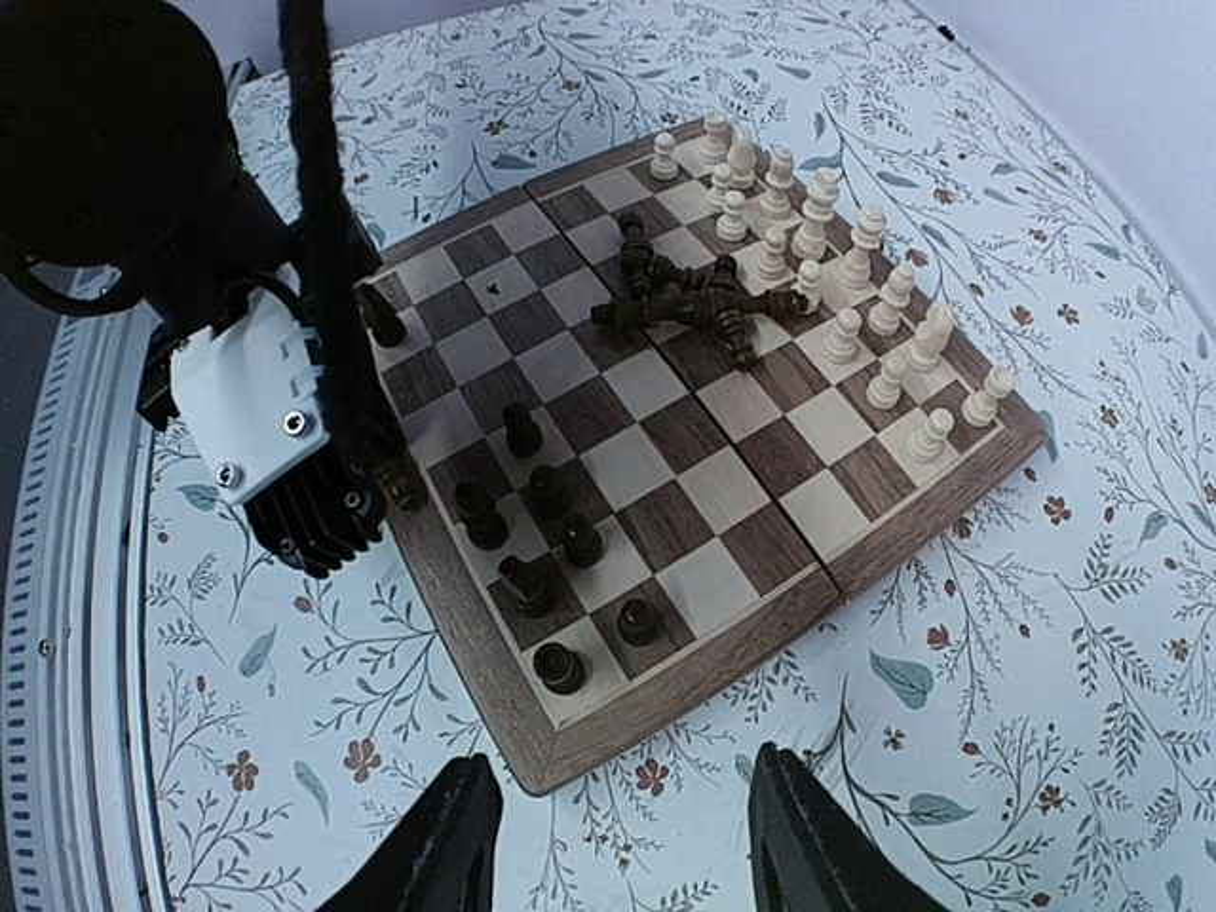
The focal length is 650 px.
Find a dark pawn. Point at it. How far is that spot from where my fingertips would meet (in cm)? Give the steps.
Where the fingertips would meet: at (619, 782), depth ≈ 9.3 cm
Dark pawn: at (525, 437), depth ≈ 27.0 cm
Forward = object depth - fingertip depth = 27.0 - 9.3 = 17.7 cm
Right of the fingertips ≈ -3.7 cm
Down from the fingertips ≈ -5.8 cm
Total distance = √(forward² + right² + down²) = √(17.7² + (-3.7)² + (-5.8)²) = 19.0 cm
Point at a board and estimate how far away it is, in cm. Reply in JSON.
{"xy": [749, 498], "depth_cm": 26.2}
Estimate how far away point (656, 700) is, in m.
0.23
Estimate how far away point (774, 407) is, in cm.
28.1
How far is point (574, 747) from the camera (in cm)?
22.1
